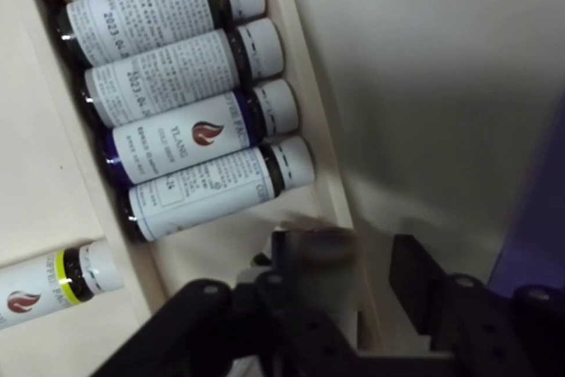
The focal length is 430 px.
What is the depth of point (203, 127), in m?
0.17
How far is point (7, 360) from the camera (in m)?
0.19
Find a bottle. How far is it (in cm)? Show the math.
Location: (6, 296)
Endpoints: (6, 267), (23, 321)
Size in pixels = sqrt((23 - 6)^2 + (321 - 267)^2) = 57 px
True size ≈ 2.2 cm
Distance = focal length * true size / size in pixels = 430 * 2.2 / 57 = 16.6 cm
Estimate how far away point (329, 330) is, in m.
0.10
